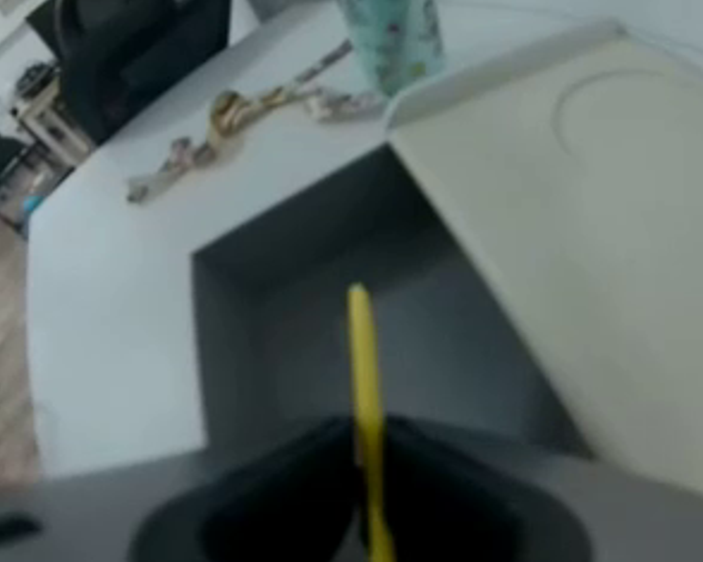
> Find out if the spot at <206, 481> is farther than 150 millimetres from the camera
no
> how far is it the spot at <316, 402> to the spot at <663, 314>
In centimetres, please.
About 14.7 centimetres.
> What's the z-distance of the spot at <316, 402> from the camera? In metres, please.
The spot at <316, 402> sits about 0.173 metres away.
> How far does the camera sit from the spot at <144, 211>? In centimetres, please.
33.7 centimetres or so.
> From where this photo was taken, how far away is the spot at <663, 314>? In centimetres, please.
Depth: 7.8 centimetres.
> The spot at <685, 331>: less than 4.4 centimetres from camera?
no
